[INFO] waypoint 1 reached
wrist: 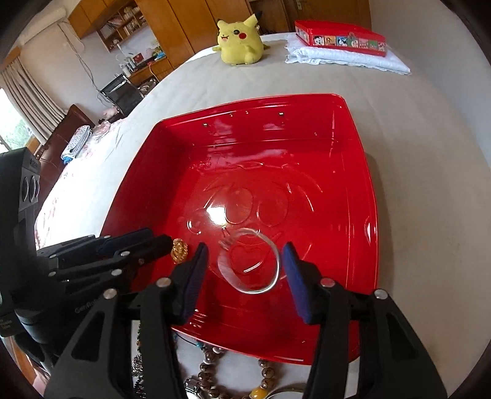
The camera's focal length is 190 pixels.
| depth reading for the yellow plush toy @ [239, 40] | 35 centimeters. |
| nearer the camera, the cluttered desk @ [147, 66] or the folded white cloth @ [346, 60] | The folded white cloth. |
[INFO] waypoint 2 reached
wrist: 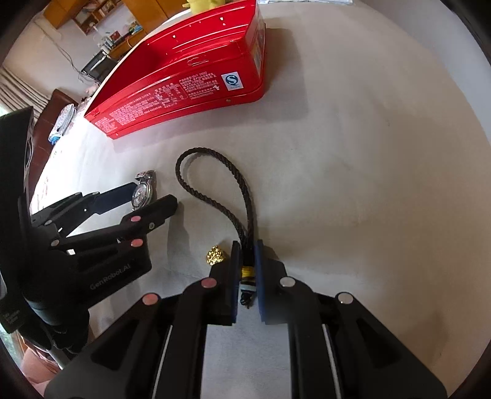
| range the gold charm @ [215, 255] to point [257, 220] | 4 centimeters. |
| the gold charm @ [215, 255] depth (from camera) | 13 centimeters. |
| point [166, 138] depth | 19 centimeters. |
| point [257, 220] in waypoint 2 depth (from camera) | 13 centimeters. |
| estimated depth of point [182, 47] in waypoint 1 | 147 centimeters. |
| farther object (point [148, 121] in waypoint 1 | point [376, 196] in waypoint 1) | Point [148, 121] in waypoint 1. |
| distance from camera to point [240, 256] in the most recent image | 11 centimeters. |
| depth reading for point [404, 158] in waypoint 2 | 11 centimeters. |
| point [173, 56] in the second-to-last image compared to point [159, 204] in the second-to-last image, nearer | Point [159, 204] in the second-to-last image. |
